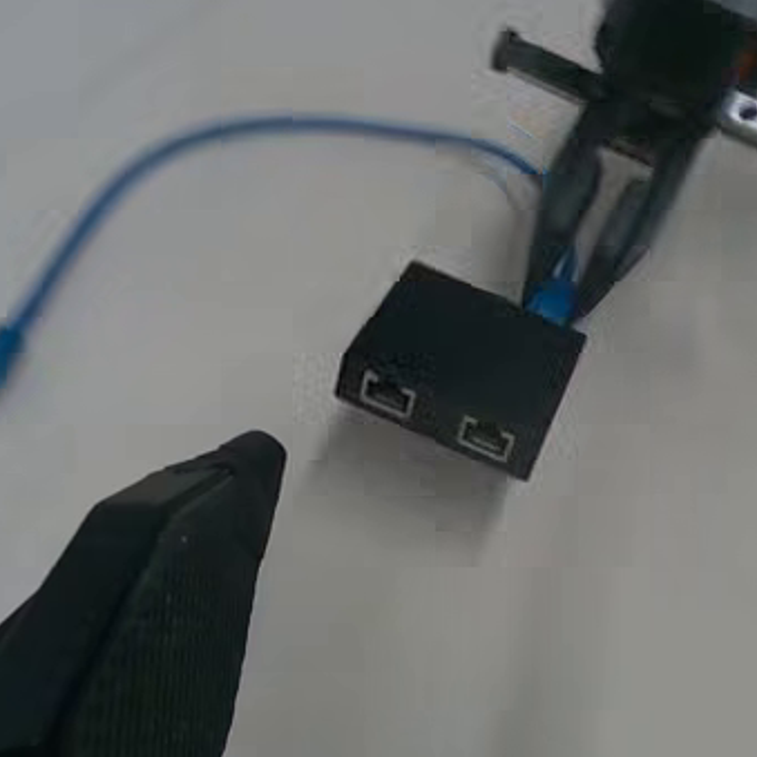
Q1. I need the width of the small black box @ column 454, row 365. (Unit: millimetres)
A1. 58 millimetres

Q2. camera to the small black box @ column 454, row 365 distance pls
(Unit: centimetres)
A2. 24.4 centimetres

